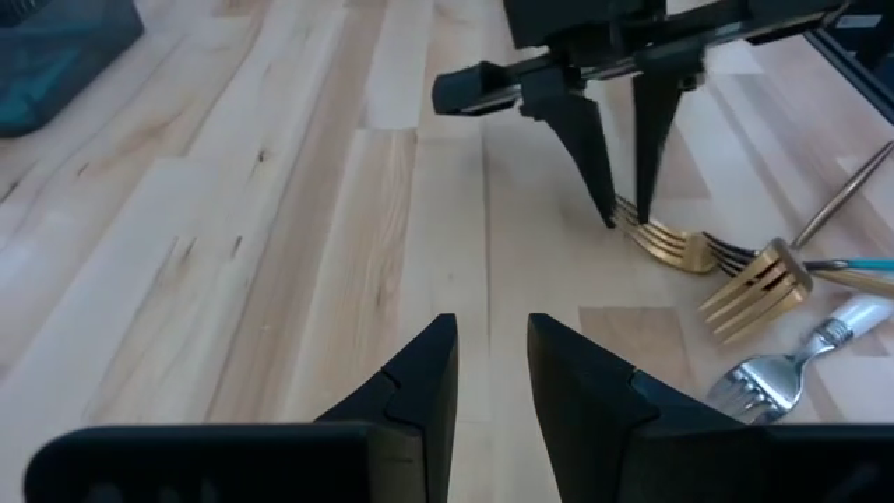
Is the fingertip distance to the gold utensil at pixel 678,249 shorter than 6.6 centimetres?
no
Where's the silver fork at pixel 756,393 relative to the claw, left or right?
right
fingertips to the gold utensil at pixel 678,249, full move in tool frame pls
10.6 centimetres to the right, 2.0 centimetres down, 12.3 centimetres forward
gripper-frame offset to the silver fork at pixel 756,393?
11.6 centimetres to the right, 6.2 centimetres down, 5.9 centimetres forward
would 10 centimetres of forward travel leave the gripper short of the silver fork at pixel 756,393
no
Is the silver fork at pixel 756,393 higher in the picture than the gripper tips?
no
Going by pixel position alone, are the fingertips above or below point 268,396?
above
